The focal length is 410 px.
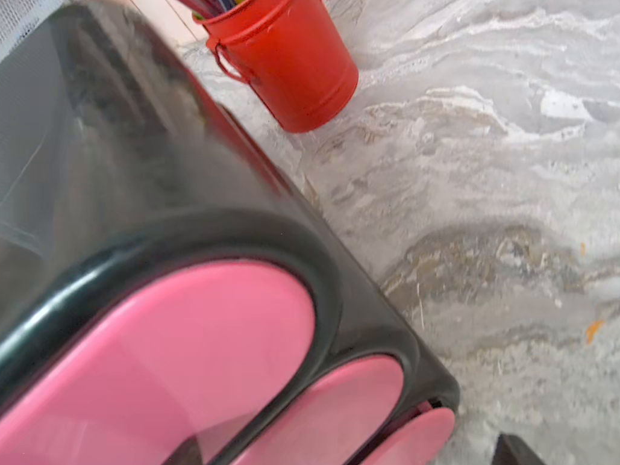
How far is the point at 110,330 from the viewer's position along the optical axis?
7.4 cm

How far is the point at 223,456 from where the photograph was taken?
102 mm

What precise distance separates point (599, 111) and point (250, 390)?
254mm

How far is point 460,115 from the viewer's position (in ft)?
0.94

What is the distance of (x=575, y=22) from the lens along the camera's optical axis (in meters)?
0.27

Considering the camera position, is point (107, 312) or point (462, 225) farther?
point (462, 225)

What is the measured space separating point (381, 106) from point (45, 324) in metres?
0.31

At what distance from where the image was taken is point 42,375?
0.07m

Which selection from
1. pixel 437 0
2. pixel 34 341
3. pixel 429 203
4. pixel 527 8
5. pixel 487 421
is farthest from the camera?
pixel 437 0

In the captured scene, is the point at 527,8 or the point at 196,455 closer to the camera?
the point at 196,455

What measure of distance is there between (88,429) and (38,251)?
0.107 ft

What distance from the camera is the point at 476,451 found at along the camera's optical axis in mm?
184

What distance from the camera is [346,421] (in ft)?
0.41

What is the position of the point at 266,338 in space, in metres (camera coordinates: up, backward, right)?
(-0.022, -0.092, -0.009)

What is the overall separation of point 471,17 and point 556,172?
17.6cm

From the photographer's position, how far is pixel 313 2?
1.043 ft

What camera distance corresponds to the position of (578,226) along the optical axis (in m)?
0.20

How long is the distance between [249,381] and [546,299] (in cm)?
17.0

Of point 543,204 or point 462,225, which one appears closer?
point 543,204

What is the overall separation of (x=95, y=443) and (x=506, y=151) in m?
0.25

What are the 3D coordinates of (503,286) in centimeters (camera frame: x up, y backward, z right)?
(-2.8, -21.2, 10.7)

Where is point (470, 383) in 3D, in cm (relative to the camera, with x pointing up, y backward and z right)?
(-7.2, -19.9, 8.3)

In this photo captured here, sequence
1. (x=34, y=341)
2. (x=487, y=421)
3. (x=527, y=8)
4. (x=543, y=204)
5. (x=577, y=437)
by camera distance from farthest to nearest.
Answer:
(x=527, y=8), (x=543, y=204), (x=487, y=421), (x=577, y=437), (x=34, y=341)
